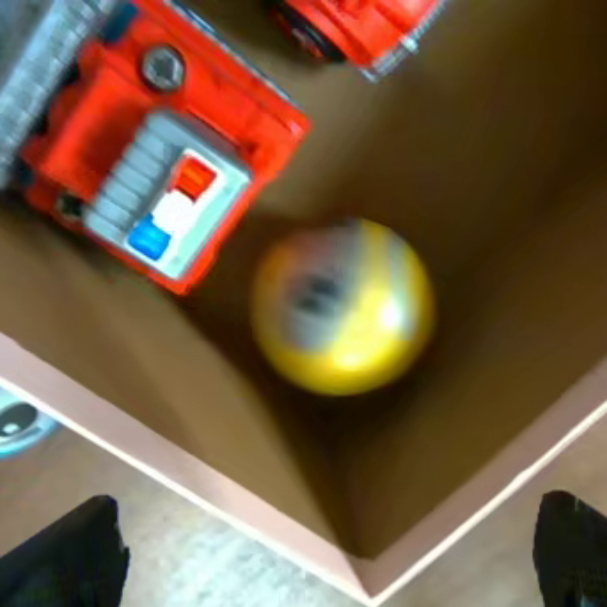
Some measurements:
Suppose the yellow ball was accidentally set down in the toy car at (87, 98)'s spot. To return it, should it go right or left in this view?
A) left B) right
B) right
Is pulling the toy car to the left in the photo a way to move it away from the yellow ball?
A) no B) yes
B) yes
